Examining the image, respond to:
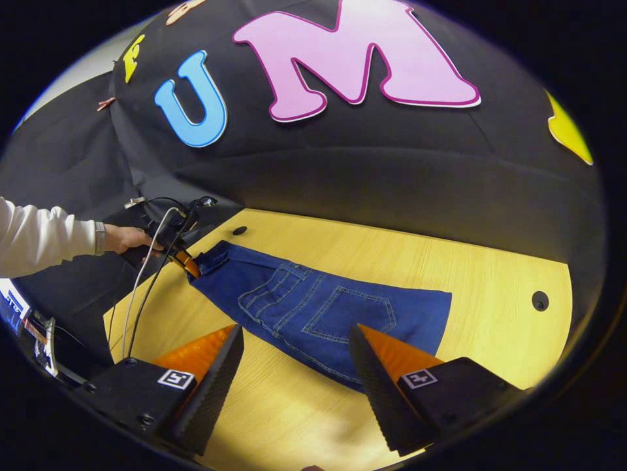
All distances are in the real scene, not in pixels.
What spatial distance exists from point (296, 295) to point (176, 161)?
755 millimetres

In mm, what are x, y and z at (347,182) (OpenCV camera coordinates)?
(74, -127, 427)

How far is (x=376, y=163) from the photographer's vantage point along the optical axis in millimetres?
350

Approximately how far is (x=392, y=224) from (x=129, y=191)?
1.164 metres

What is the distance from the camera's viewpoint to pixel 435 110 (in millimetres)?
215

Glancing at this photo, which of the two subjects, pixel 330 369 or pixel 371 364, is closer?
pixel 371 364

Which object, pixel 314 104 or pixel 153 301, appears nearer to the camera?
pixel 314 104

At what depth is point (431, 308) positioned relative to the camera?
0.924 feet

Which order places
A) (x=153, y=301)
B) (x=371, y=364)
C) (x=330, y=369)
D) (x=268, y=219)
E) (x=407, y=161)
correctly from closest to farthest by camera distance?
(x=371, y=364)
(x=330, y=369)
(x=407, y=161)
(x=153, y=301)
(x=268, y=219)

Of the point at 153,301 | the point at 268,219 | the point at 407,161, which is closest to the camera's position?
the point at 407,161

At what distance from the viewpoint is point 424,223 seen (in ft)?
1.335

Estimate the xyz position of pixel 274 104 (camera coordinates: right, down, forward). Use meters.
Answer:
(-0.066, -0.291, 0.332)

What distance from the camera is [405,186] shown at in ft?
1.175

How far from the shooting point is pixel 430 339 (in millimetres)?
237

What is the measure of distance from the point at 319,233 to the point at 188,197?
69.2 cm

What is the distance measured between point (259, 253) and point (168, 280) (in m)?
0.314

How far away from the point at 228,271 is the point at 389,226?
0.416 m

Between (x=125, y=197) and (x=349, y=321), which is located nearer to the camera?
(x=349, y=321)

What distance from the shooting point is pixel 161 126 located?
52.6 cm

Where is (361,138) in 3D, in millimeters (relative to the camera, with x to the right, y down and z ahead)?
(87, -189, 321)

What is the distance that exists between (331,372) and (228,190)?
690mm

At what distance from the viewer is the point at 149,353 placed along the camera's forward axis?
0.288 metres

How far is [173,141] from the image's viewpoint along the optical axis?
568mm
